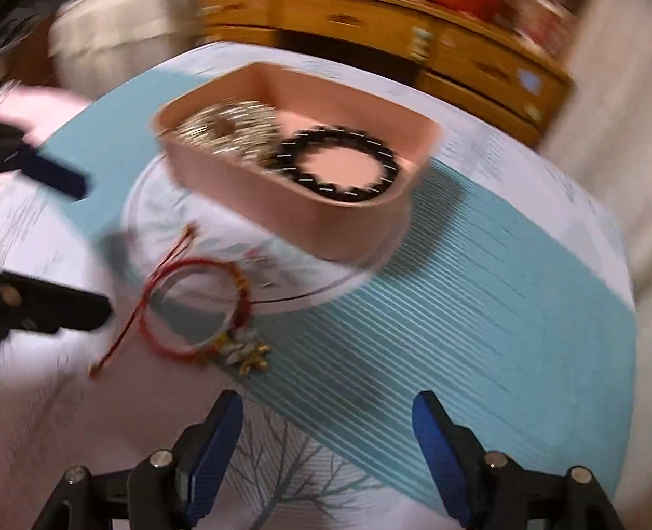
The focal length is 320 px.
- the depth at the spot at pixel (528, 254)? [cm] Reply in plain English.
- About 20.6 cm from the camera.
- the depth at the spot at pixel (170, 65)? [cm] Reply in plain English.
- About 35.9 cm from the camera.
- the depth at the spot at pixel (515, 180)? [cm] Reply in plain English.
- About 25.8 cm from the camera.
